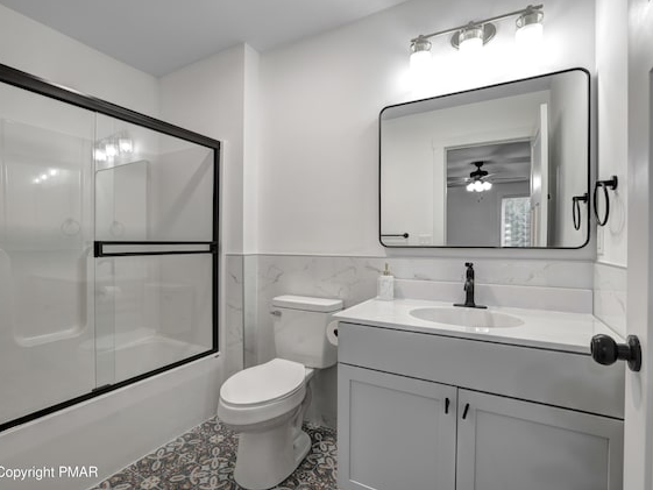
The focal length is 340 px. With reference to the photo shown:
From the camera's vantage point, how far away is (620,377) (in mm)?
987

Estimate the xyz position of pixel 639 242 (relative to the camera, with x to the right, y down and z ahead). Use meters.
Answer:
(0.55, 0.00, 0.60)

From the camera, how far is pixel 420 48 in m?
1.73

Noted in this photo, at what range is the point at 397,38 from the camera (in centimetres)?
187

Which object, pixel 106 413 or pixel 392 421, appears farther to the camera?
pixel 106 413

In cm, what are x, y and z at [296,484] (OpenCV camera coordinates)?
(-14, 112, 156)

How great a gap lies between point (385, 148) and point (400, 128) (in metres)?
0.13

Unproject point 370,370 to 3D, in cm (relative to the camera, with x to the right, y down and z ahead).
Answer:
(18, 51, 135)

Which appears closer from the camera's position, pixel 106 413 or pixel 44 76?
pixel 106 413

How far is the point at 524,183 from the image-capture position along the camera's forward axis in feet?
5.07

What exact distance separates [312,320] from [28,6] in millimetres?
2365

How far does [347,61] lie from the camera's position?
2.02m

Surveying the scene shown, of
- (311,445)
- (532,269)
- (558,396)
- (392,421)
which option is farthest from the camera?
(311,445)

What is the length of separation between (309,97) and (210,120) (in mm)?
758

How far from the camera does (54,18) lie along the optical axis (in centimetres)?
196

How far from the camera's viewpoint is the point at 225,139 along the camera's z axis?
2.30 metres

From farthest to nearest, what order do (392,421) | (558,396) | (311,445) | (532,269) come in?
(311,445) → (532,269) → (392,421) → (558,396)

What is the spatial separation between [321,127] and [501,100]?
3.23ft

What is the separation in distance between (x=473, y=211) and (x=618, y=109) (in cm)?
64

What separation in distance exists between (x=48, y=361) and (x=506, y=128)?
2618 mm

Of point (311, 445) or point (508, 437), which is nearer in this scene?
point (508, 437)

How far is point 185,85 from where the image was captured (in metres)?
2.51

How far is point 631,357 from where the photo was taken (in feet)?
1.96
